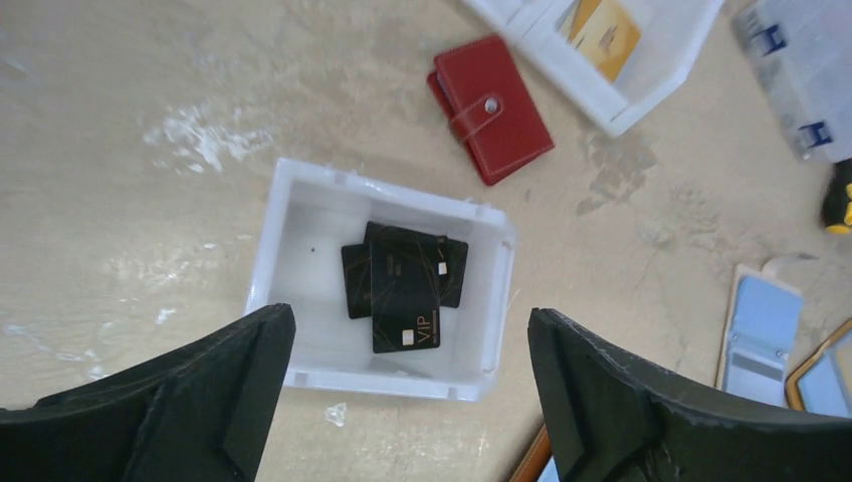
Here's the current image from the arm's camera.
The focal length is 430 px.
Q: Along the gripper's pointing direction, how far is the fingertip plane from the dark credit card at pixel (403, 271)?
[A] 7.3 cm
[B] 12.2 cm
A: [B]
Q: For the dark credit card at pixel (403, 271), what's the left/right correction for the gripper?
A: 1.4 cm left
